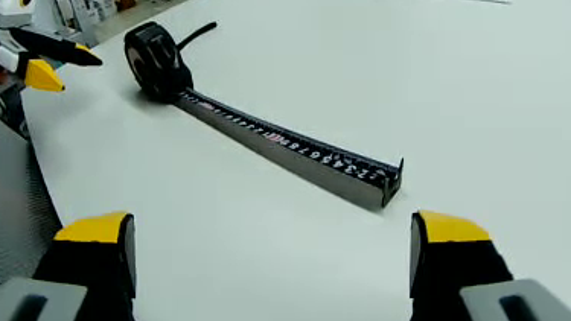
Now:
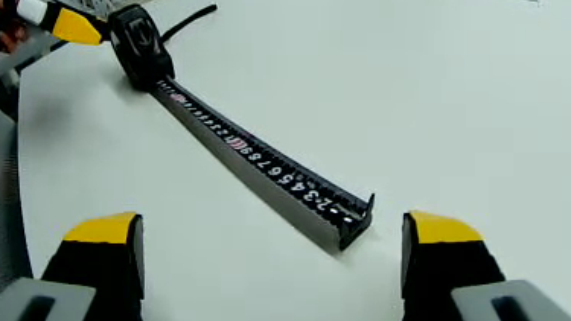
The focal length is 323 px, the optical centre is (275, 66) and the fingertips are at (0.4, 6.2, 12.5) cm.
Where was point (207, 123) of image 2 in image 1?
[242, 124]
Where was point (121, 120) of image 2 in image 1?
[144, 130]
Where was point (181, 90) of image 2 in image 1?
[205, 99]
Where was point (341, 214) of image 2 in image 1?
[380, 177]
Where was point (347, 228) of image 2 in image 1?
[387, 187]
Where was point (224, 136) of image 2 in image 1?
[261, 133]
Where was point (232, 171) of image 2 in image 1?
[272, 160]
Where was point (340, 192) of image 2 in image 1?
[373, 163]
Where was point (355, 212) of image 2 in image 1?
[389, 175]
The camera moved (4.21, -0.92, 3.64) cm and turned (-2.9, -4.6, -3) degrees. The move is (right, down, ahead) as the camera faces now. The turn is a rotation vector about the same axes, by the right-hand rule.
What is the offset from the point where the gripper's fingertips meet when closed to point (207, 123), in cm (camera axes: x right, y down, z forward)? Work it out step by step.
Match in image 1: (242, 124)
Lens distortion: small
Without the rotation = (242, 124) rotated by (2.9, 4.6, 3) degrees = (266, 106)
Shift in x = 266 − 207 = 59 px
Pixels from centre = 266 − 275 = -9 px
Depth = (focal length × move right − pixels from centre × move ahead) / shift = (323 × 4.21 − (-9) × 3.64) / 59 = (1359.83 − (-32.76)) / 59 = 1392.59 / 59 = 23.6 cm
Right of the camera ≈ -5.1 cm
Down from the camera ≈ 4.3 cm
Offset = (right, down, depth) − fingertips = (-5.1, 4.3, 23.6) − (0.4, 6.2, 12.5) = (-5.5, -1.9, 11.1) cm
Between the fingers? no
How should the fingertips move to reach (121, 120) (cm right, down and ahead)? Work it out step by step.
Match in image 1: (144, 130)
Lens distortion: too large to triangulate
Depth by eye ≈ 28.5 cm
Right of the camera ≈ -15.0 cm
Down from the camera ≈ 5.3 cm
Offset = (right, down, depth) − fingertips = (-15.0, 5.3, 28.5) − (0.4, 6.2, 12.5) = (-15.4, -0.9, 16.0) cm
Between the fingers? no
